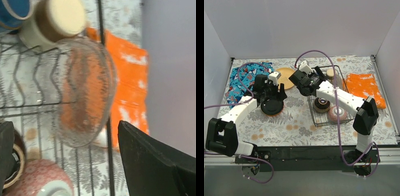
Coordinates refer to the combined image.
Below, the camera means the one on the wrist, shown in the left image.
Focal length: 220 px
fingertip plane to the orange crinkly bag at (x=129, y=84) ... 10.5 inches
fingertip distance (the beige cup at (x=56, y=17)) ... 7.3 inches
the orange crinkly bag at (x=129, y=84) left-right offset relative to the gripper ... right 5.5 inches
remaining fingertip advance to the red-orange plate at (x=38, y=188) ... 0.7 inches
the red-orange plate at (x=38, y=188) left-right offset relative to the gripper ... left 1.5 inches
